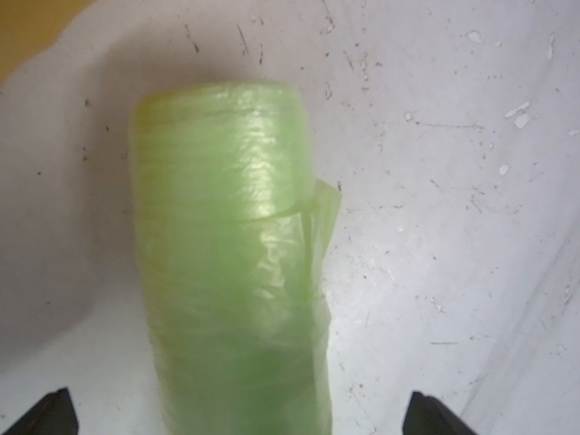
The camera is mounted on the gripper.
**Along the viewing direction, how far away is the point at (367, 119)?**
Around 5.1 in.

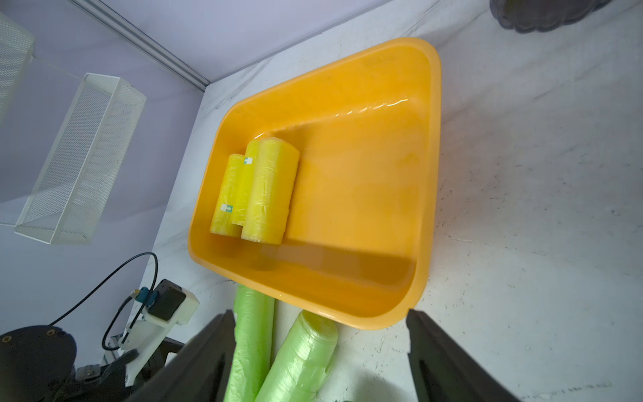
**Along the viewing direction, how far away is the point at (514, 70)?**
Around 8.7 in.

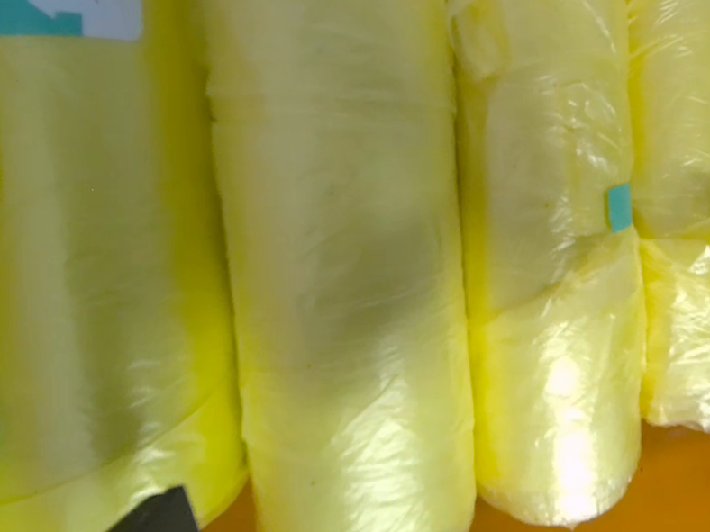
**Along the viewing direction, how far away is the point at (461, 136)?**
Around 5.0 in.

